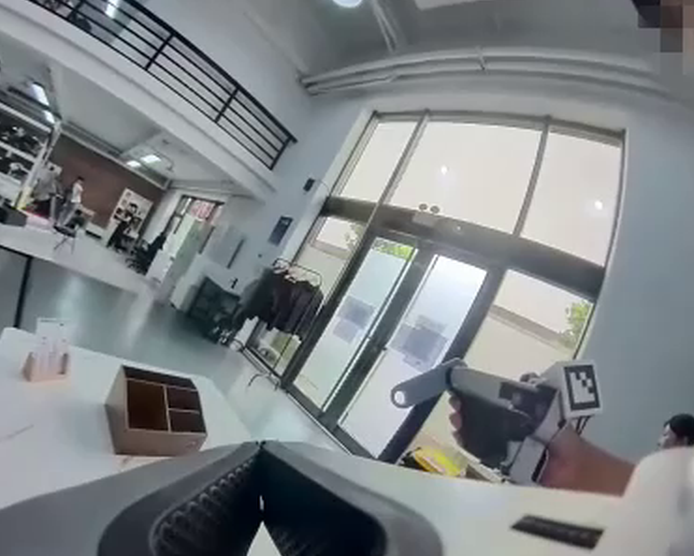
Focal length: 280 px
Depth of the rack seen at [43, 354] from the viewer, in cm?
Roughly 35.6 centimeters from the viewpoint.
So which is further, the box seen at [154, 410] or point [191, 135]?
Point [191, 135] is deeper.
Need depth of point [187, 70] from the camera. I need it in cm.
It's 330.5 centimeters away.
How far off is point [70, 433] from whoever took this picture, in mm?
Depth: 307 millimeters.
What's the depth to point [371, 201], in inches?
163.4 inches.
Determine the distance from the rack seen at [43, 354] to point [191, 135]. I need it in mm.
Looks like 4134 millimeters.
